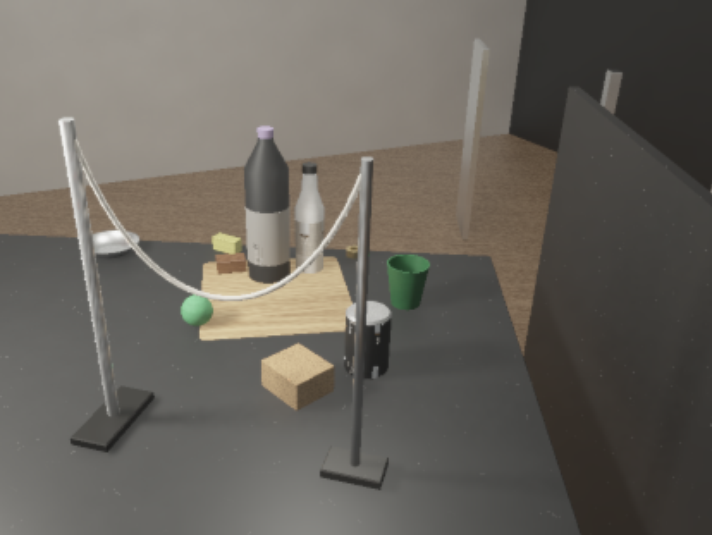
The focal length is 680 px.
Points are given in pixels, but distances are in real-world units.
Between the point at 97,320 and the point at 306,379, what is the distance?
31.1cm

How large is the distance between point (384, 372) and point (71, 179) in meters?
0.562

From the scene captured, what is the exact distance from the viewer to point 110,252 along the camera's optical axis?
4.920 feet

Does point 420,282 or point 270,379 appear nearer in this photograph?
point 270,379

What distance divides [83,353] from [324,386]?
42.5cm

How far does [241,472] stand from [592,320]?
0.650 m

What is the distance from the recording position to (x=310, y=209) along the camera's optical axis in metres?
1.381

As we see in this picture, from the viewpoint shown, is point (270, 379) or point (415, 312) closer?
point (270, 379)

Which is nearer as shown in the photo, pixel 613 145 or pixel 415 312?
pixel 613 145

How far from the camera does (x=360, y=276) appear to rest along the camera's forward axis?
779 millimetres

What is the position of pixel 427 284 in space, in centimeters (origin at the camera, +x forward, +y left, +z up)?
(141.7, -14.9, -3.6)

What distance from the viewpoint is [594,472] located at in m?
1.133

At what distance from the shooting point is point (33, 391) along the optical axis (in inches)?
41.43

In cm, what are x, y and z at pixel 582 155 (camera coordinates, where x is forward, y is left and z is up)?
(128.3, -42.6, 21.0)

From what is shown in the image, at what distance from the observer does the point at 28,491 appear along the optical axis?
867mm

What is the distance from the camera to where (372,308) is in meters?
1.096

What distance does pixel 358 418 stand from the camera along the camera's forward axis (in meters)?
0.870
